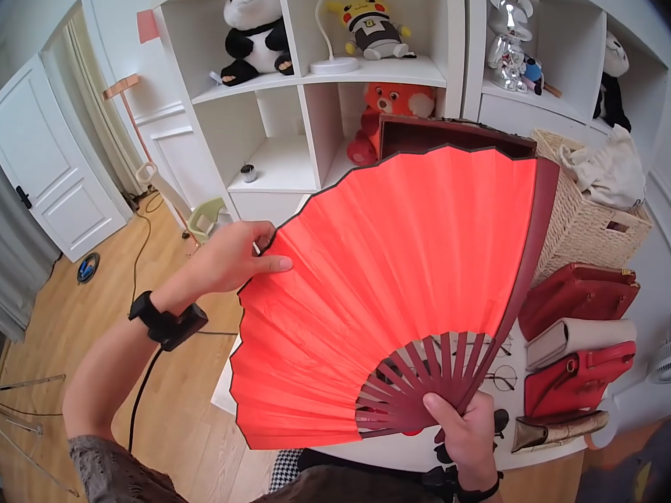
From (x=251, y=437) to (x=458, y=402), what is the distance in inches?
11.98

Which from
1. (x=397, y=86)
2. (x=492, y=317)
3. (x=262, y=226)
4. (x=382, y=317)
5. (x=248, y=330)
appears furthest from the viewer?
(x=397, y=86)

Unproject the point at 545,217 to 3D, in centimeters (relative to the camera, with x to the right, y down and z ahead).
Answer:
(21.5, -3.4, 20.9)

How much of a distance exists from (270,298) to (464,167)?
0.888ft

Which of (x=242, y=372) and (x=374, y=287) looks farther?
(x=242, y=372)

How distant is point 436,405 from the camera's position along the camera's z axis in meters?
0.231

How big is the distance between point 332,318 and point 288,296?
0.194 ft

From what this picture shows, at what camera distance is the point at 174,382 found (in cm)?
106.8

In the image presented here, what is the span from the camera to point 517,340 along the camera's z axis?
0.448 m

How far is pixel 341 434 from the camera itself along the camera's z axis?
0.925ft

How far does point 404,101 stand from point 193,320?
27.92 inches

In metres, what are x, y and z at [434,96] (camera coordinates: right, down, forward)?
(0.288, -0.440, 0.638)

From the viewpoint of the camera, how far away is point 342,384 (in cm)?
28.0

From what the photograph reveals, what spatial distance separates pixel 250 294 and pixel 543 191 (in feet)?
1.193

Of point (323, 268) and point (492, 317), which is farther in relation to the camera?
point (323, 268)

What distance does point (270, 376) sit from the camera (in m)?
0.317

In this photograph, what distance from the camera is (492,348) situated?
0.721 ft

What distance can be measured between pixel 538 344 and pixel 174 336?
0.607 meters

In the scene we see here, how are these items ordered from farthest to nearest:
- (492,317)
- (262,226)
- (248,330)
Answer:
1. (248,330)
2. (262,226)
3. (492,317)

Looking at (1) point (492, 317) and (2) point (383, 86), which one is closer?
(1) point (492, 317)

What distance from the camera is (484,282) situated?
0.234 m

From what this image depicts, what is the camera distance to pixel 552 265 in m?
0.430

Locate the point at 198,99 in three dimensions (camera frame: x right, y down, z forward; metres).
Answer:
(-0.391, -0.441, 0.608)
